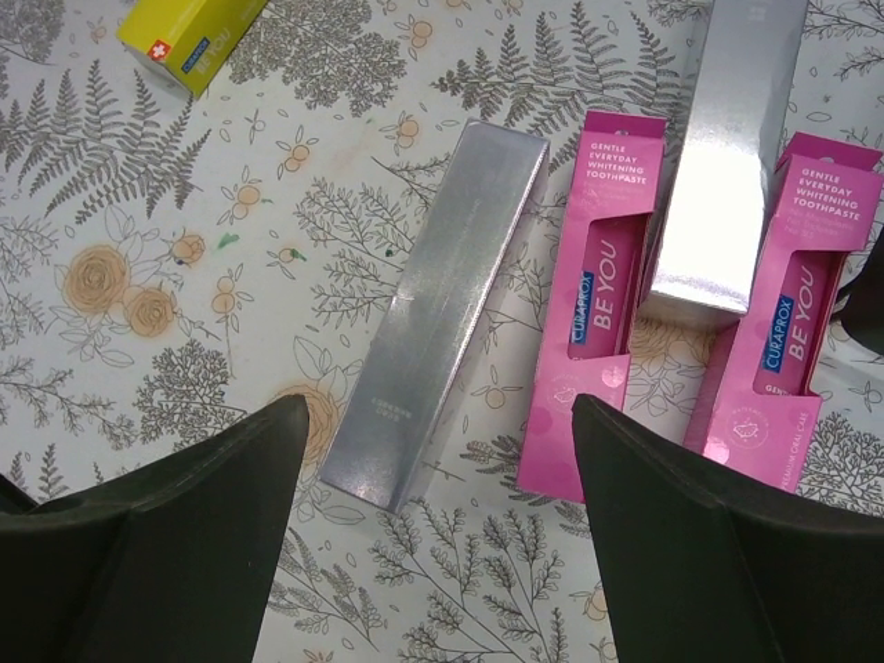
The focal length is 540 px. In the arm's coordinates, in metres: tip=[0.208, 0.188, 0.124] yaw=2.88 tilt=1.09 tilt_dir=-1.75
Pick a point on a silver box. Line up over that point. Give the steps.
Silver box: at (700, 275)
Where the gripper would land: (476, 427)
Gap right in the picture ≈ 0.094 m
Gap up in the picture ≈ 0.056 m
Picture right, in the arm's axes = (cos(yaw), sin(yaw)) = (cos(2.88), sin(2.88)) = (-0.966, 0.259)
Picture up, in the arm's axes = (-sin(yaw), cos(yaw)) = (-0.259, -0.966)
Move = gap right · picture right + gap up · picture up = 0.094 · (-0.966, 0.259) + 0.056 · (-0.259, -0.966) = (-0.105, -0.030) m
New position = tip + move = (0.208, 0.188) + (-0.105, -0.030) = (0.103, 0.158) m
Length of the move = √((-0.105)² + (-0.030)²) = 0.109 m
Lined up before the move (within 0.02 m)? 0.109 ≥ 0.02, so no
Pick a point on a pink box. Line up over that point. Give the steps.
Pink box: at (594, 296)
Where the gripper would land: (476, 427)
Gap right in the picture ≈ 0.054 m
Gap up in the picture ≈ 0.054 m
Picture right, in the arm's axes = (cos(yaw), sin(yaw)) = (cos(2.88), sin(2.88)) = (-0.966, 0.259)
Picture up, in the arm's axes = (-sin(yaw), cos(yaw)) = (-0.259, -0.966)
Move = gap right · picture right + gap up · picture up = 0.054 · (-0.966, 0.259) + 0.054 · (-0.259, -0.966) = (-0.066, -0.038) m
New position = tip + move = (0.208, 0.188) + (-0.066, -0.038) = (0.142, 0.150) m
Length of the move = √((-0.066)² + (-0.038)²) = 0.076 m
Lined up before the move (within 0.02 m)? 0.076 ≥ 0.02, so no
